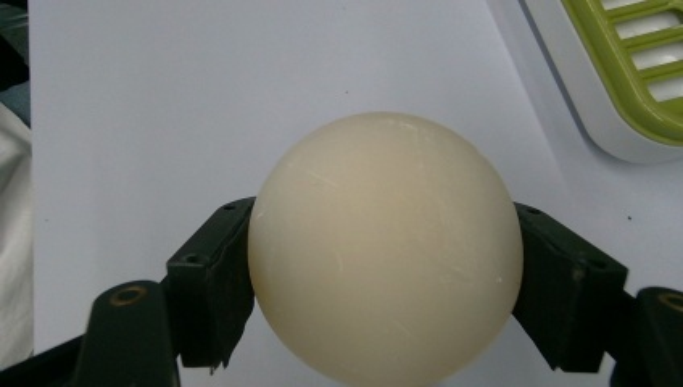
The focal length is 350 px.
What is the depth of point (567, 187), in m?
0.15
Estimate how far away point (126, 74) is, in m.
0.19
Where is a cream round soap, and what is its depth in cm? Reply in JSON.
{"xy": [385, 237], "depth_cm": 7.1}
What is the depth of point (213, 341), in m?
0.07
